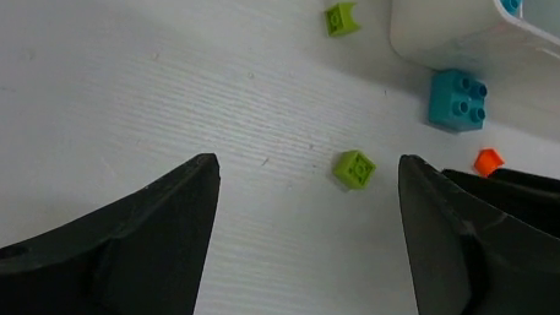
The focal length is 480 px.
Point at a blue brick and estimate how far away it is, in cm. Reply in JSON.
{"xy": [457, 99], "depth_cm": 30.5}
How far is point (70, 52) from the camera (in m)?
0.207
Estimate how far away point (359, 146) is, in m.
0.282
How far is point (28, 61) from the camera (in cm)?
19.8
